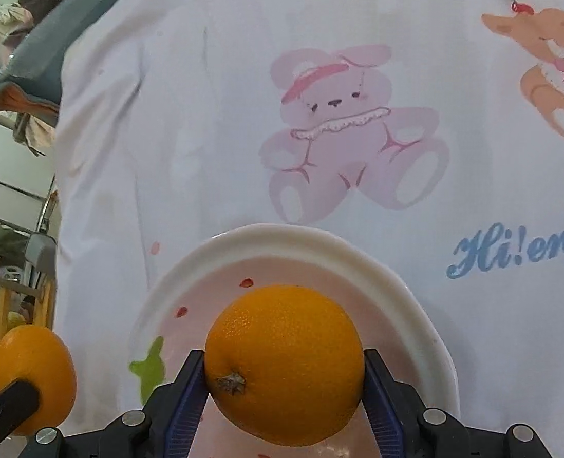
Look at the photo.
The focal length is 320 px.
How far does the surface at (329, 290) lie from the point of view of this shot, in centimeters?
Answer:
~14.2 centimeters
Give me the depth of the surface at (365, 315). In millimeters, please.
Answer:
~129 millimeters
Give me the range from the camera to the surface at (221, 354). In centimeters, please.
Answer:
~9.4 centimeters
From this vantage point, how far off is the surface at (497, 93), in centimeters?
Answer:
~13.3 centimeters
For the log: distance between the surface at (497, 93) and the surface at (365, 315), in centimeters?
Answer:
~14.2 centimeters
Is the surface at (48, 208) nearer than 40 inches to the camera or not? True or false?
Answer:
false
